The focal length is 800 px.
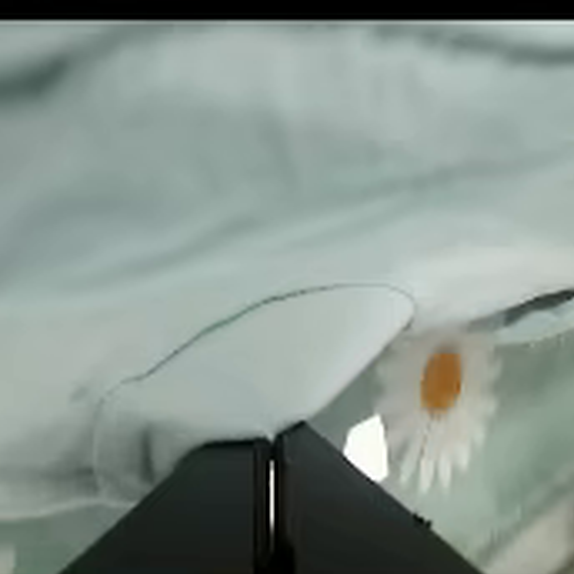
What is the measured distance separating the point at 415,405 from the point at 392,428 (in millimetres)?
22

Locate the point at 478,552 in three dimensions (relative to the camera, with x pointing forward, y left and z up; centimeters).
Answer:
(51.3, -12.4, -17.1)

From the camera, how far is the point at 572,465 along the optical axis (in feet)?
1.921

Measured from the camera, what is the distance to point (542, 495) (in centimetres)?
55.9

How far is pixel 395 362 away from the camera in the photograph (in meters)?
0.443

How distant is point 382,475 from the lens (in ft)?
1.460

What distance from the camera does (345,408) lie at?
42.1 centimetres

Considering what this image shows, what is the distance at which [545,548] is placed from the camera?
567 millimetres

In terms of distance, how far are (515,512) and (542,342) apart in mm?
117

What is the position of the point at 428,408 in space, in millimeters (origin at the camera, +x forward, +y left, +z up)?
(467, -83, -71)

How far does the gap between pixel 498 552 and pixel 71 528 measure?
318 millimetres

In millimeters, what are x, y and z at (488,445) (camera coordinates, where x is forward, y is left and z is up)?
(512, -129, -102)

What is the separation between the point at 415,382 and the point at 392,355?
28mm

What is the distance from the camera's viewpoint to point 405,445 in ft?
1.497

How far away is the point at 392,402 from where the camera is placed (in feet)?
1.461

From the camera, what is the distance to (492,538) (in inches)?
20.54
